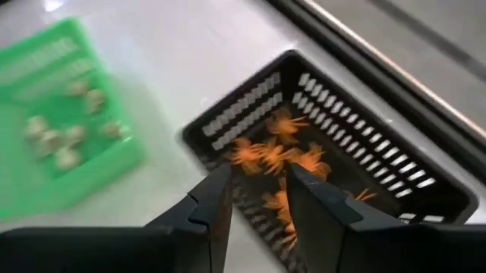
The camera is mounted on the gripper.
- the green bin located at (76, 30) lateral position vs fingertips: Left: 164 mm.
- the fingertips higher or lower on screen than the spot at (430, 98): Lower.
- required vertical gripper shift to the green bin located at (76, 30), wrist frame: Up: 67 mm.
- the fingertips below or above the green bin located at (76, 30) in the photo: Below.
